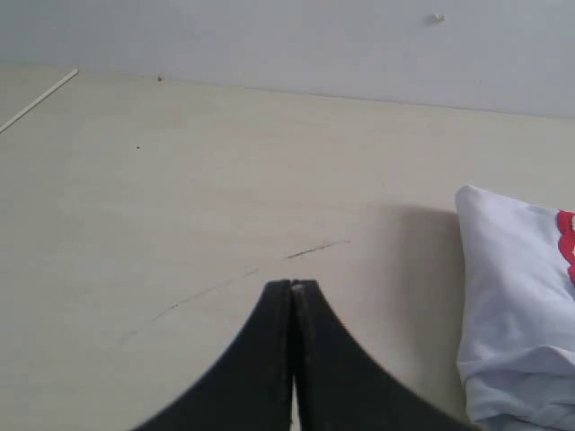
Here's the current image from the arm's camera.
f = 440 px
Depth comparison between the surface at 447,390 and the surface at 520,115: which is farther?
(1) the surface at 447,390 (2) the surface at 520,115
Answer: 2
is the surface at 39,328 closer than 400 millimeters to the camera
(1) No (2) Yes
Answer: 2
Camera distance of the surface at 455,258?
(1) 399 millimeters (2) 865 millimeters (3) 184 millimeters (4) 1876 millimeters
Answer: 1
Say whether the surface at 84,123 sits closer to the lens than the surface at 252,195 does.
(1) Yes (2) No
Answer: 2
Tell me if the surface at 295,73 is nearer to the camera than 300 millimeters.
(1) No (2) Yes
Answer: 1
